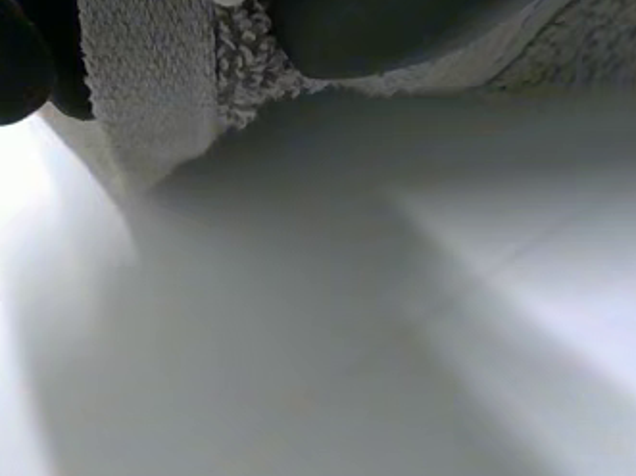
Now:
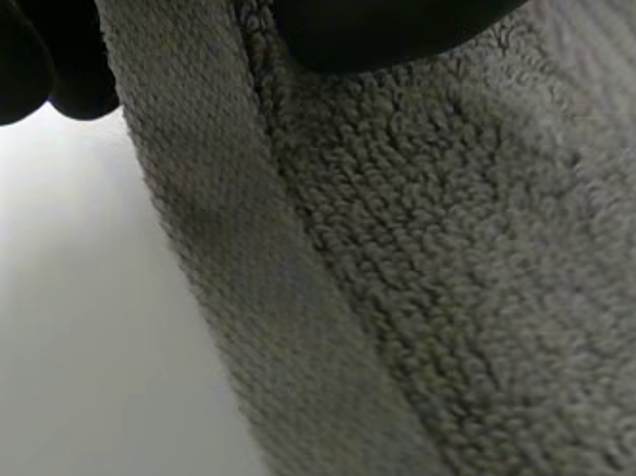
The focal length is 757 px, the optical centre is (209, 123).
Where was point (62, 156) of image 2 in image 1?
[51, 154]
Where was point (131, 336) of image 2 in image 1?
[131, 275]
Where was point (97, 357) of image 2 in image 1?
[107, 296]
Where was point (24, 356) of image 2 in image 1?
[48, 309]
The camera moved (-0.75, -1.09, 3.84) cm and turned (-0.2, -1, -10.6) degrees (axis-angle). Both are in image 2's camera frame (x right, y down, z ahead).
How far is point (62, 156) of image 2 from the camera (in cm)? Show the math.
Match in image 1: (51, 154)
Lens distortion: small
Corrected for the turn = (51, 154) rotated by (0.2, 1, 10.6) degrees = (62, 123)
Shift in y = 123 - 156 = -33 px
Pixels from centre = 123 - 123 = 0 px
Depth = (focal length * move down - pixels from centre * move ahead) / shift = (757 * (-1.09) - 0 * 3.84) / (-33) = (-825.13 - 0) / (-33) = -825.13 / (-33) = 25.0 cm
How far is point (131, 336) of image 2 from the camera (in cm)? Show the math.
Match in image 1: (131, 275)
Lens distortion: small
Corrected for the turn = (131, 275) rotated by (0.2, 1, 10.6) degrees = (118, 256)
Shift in y = 256 - 336 = -80 px
Pixels from centre = 256 - 123 = 133 px
Depth = (focal length * move down - pixels from centre * move ahead) / shift = (757 * (-1.09) - 133 * 3.84) / (-80) = (-825.13 - 510.72) / (-80) = -1335.85 / (-80) = 16.7 cm
